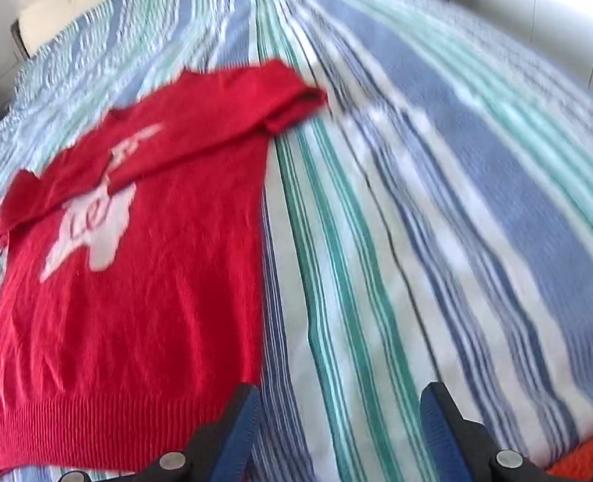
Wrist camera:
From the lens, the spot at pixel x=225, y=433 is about 8 centimetres away.
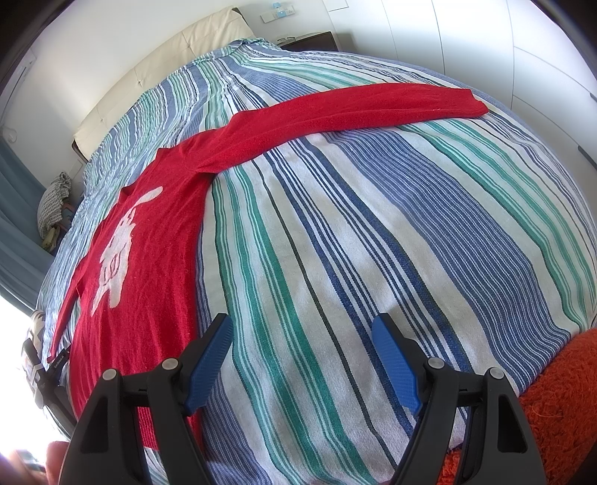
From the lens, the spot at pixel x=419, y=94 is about 18 centimetres away.
